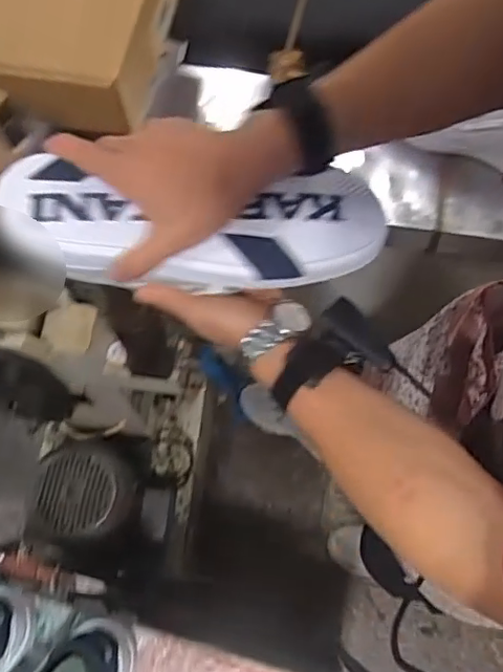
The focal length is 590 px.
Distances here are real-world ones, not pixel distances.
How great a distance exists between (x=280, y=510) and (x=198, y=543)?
224mm

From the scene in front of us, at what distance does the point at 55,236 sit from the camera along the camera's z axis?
0.43 metres

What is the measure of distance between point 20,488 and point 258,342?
1.18 metres

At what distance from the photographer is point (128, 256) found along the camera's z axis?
42.3 cm

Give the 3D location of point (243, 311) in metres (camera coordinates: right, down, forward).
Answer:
(-0.007, -0.018, 0.484)

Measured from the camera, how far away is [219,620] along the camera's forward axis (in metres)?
1.21

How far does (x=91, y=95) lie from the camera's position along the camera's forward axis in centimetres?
68.2

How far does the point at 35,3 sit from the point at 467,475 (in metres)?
0.71

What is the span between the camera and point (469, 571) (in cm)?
33.2

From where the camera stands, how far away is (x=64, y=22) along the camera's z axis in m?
0.73

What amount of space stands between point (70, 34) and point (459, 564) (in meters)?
0.73

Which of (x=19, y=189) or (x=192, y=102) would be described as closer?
(x=19, y=189)

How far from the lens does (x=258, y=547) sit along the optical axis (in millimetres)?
1321

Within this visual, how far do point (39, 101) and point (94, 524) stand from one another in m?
0.60

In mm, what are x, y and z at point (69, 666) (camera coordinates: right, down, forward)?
(-167, 304, 525)

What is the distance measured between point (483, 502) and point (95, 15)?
2.249ft

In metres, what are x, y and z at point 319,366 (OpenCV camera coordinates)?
(0.053, 0.026, 0.468)

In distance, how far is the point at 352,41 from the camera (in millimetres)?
932

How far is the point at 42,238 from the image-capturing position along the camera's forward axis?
1.426ft
